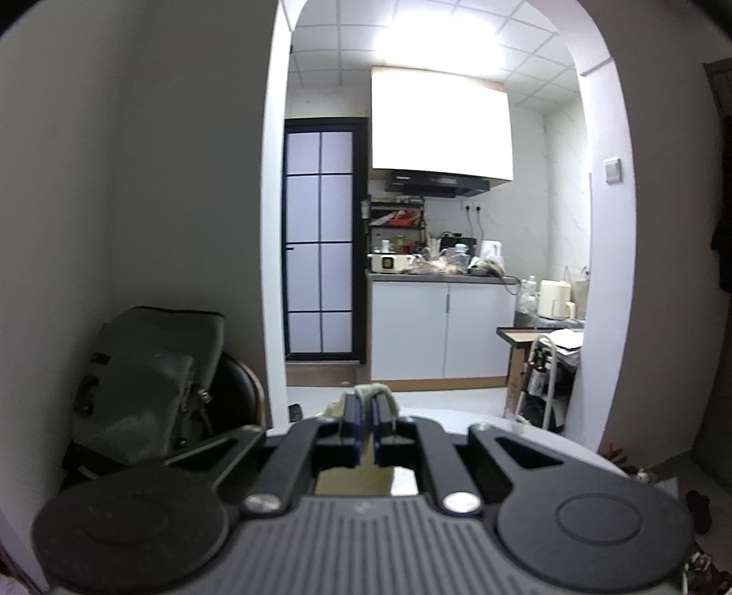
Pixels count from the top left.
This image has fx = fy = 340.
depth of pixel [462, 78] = 1.8 m.
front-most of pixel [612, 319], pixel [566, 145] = Pixel [612, 319].
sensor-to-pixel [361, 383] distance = 2.4 m.
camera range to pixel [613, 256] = 1.0 m.
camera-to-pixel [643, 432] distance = 1.0 m.
